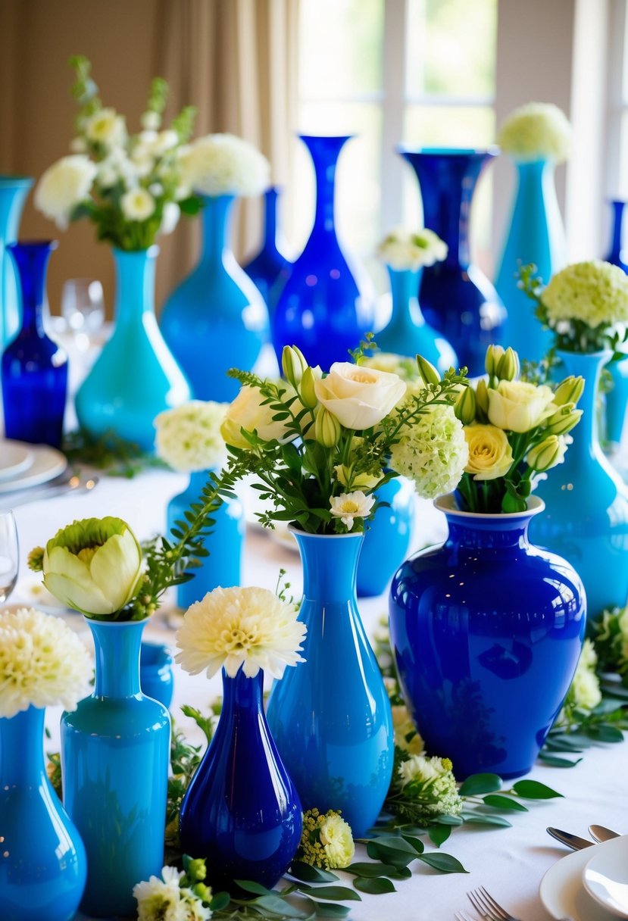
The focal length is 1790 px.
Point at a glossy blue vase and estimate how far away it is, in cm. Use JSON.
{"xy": [334, 694], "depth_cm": 147.7}
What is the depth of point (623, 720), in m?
1.738
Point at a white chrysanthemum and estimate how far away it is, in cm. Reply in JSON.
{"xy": [240, 634], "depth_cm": 132.2}
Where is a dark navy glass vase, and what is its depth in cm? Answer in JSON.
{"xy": [486, 639], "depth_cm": 156.6}
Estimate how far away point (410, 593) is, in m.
1.605
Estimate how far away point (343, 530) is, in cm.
145.5
